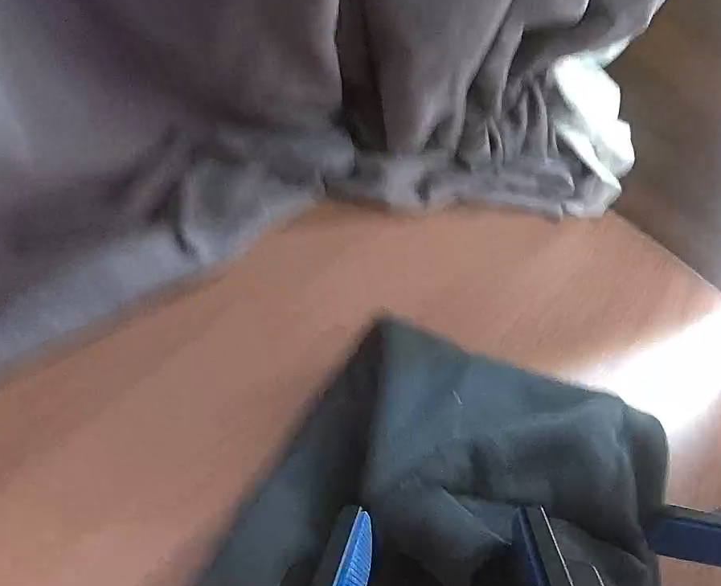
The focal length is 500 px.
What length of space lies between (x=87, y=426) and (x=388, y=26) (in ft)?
0.88

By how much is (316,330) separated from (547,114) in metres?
0.30

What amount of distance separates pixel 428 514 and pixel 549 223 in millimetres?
376

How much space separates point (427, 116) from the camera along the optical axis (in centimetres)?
33.3

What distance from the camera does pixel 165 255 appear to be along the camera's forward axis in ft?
0.93

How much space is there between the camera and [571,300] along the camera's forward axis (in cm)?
36.2

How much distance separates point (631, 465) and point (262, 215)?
273 mm

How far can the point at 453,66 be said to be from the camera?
11.32 inches

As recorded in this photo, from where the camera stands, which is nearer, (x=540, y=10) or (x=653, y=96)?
(x=540, y=10)

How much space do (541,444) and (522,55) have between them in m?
0.30

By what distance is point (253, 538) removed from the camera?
173 millimetres

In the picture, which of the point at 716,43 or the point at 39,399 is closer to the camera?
the point at 39,399

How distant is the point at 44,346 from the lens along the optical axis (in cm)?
23.2

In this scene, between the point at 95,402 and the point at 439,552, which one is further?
the point at 95,402

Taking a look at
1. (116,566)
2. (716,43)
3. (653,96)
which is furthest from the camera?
(653,96)

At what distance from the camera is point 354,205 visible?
0.39 metres

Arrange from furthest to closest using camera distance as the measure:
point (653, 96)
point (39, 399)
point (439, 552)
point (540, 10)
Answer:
point (653, 96), point (540, 10), point (39, 399), point (439, 552)

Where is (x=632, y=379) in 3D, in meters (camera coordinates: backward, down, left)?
(-0.311, 0.056, -0.194)

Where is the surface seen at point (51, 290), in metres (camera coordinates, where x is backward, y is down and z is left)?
(-0.240, -0.011, 0.175)

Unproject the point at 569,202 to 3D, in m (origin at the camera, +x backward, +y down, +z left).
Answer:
(-0.473, -0.100, -0.209)

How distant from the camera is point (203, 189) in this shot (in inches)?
12.43

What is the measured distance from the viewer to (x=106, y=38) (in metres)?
0.21

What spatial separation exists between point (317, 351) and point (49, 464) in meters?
0.15
